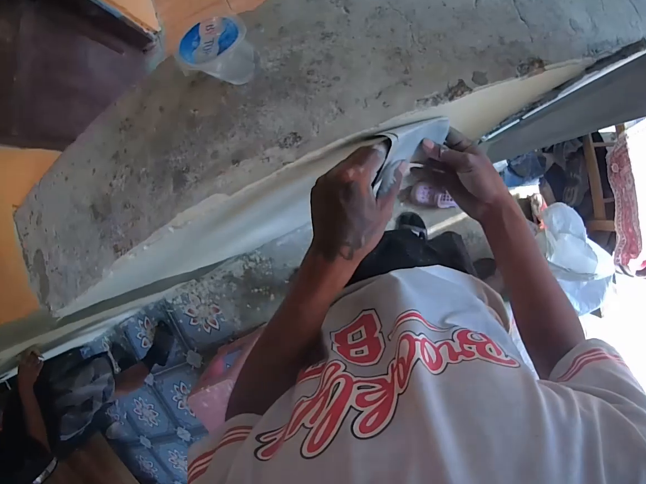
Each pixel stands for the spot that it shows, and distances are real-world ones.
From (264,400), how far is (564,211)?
1066 millimetres

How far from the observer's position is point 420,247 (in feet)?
1.521

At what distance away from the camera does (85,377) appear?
3.784 feet

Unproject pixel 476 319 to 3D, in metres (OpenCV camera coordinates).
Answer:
(0.174, 0.088, 0.357)

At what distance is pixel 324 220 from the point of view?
1.142 ft

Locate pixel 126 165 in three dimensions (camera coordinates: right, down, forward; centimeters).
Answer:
(-26.6, -10.5, 40.0)

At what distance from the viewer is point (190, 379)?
68.65 inches

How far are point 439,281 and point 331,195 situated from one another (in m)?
0.168

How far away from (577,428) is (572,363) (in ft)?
0.580

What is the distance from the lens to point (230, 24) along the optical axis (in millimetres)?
286

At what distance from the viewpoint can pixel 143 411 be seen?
1.864 meters

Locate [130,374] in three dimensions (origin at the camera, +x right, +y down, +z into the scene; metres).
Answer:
(-1.227, 0.801, 1.790)

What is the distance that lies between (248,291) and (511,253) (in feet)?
4.502

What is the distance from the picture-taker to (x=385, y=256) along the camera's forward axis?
1.510 ft

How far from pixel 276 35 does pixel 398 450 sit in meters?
0.426

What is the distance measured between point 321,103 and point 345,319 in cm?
25.1

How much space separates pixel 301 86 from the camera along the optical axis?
1.159 ft

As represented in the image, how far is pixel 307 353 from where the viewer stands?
365 millimetres
